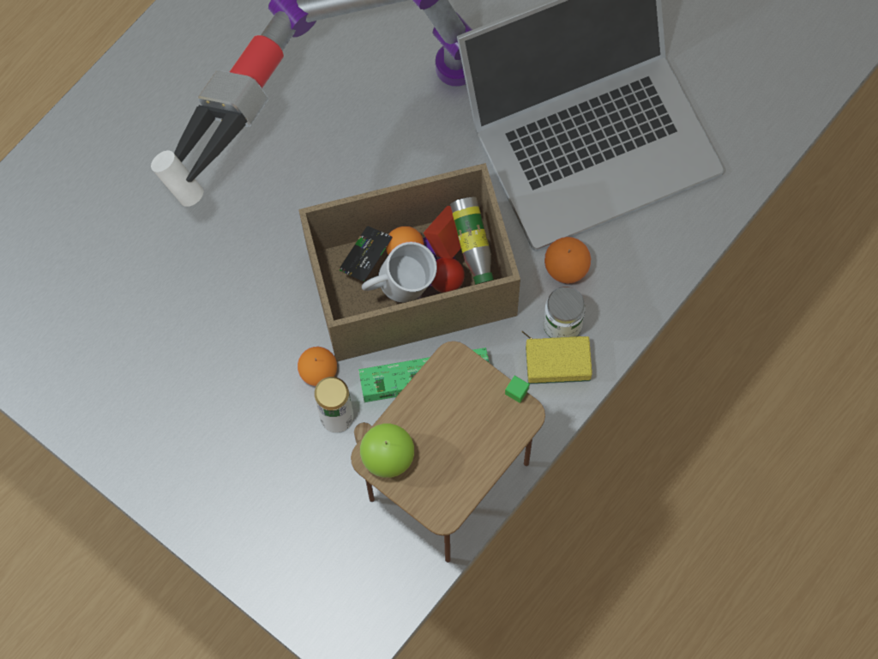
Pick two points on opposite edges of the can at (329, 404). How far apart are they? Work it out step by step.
Physical span ~ 5.0 cm
Endpoints: (317, 407), (350, 401)
Apparent span = sqrt((350 - 317)**2 + (407 - 401)**2) = 34 px
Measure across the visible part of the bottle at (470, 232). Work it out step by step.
Physical span ~ 13.2 cm
Endpoints: (462, 199), (484, 282)
Apparent span = sqrt((484 - 462)**2 + (282 - 199)**2) = 86 px
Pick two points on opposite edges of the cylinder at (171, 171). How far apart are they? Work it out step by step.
Physical span ~ 9.0 cm
Endpoints: (158, 155), (196, 201)
Apparent span = sqrt((196 - 158)**2 + (201 - 155)**2) = 60 px
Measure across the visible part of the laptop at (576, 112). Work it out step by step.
Physical span ~ 34.7 cm
Endpoints: (483, 149), (674, 74)
Apparent span = sqrt((674 - 483)**2 + (149 - 74)**2) = 205 px
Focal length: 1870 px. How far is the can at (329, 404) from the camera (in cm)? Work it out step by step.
Distance = focal length * physical span / apparent span = 1870 * 5.0 / 34 = 275.0 cm
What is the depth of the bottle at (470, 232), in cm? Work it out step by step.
Distance = focal length * physical span / apparent span = 1870 * 13.2 / 86 = 287.0 cm
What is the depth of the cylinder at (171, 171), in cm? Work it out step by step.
Distance = focal length * physical span / apparent span = 1870 * 9.0 / 60 = 280.5 cm
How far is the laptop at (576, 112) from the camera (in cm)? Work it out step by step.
Distance = focal length * physical span / apparent span = 1870 * 34.7 / 205 = 316.5 cm
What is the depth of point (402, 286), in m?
2.913
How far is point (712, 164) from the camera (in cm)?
308.3
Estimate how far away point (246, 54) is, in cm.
282.5
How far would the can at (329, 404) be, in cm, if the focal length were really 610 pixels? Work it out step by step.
Distance = focal length * physical span / apparent span = 610 * 5.0 / 34 = 89.7 cm
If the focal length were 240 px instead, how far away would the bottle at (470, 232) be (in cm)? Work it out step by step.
Distance = focal length * physical span / apparent span = 240 * 13.2 / 86 = 36.8 cm
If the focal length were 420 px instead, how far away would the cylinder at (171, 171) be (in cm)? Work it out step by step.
Distance = focal length * physical span / apparent span = 420 * 9.0 / 60 = 63.0 cm
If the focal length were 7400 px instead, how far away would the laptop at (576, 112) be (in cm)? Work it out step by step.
Distance = focal length * physical span / apparent span = 7400 * 34.7 / 205 = 1252.6 cm
